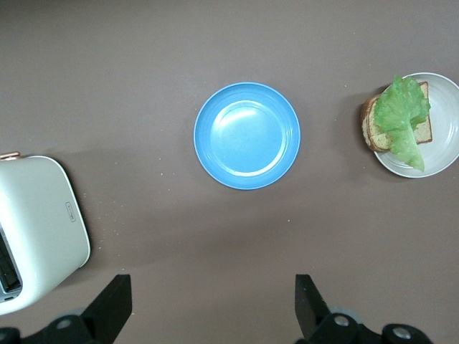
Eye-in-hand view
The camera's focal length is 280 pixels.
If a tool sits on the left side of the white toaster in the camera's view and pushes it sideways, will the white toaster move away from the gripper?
no

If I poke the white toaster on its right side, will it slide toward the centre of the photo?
no

